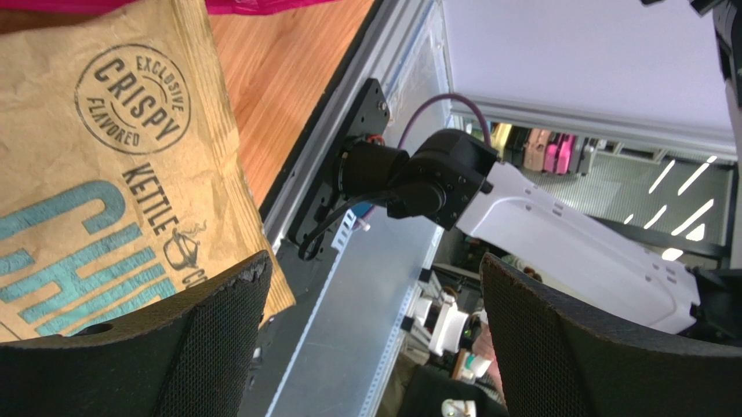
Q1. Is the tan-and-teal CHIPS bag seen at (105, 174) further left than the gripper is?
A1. Yes

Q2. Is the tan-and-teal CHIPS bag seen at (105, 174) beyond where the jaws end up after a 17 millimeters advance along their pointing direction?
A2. Yes

